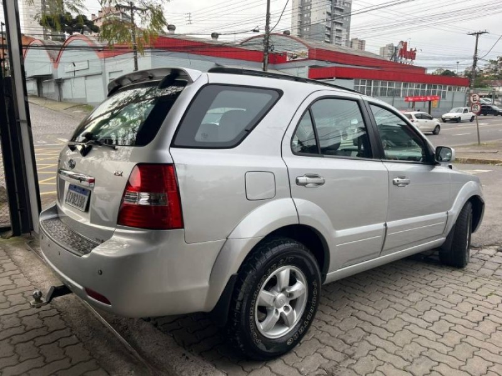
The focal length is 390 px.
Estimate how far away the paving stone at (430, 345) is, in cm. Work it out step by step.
Opposite edges: (408, 345), (451, 348)
Actual span ≈ 30.8 cm
Apparent span = √((451 - 408)² + (348 - 345)²) = 43 px
Depth = focal length · actual span / apparent span = 390 · 30.8 / 43 = 279.3 cm
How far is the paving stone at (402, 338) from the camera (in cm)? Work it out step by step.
Opposite edges: (392, 343), (417, 335)
Actual span ≈ 19.3 cm
Apparent span = √((417 - 392)² + (343 - 335)²) = 26 px
Depth = focal length · actual span / apparent span = 390 · 19.3 / 26 = 289.5 cm
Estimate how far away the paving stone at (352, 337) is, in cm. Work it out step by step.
Opposite edges: (338, 337), (366, 333)
Actual span ≈ 20.1 cm
Apparent span = √((366 - 338)² + (337 - 333)²) = 28 px
Depth = focal length · actual span / apparent span = 390 · 20.1 / 28 = 280.0 cm
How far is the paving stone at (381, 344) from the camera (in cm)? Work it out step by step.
Opposite edges: (368, 348), (402, 348)
Actual span ≈ 23.9 cm
Apparent span = 402 - 368 = 34 px
Depth = focal length · actual span / apparent span = 390 · 23.9 / 34 = 274.1 cm
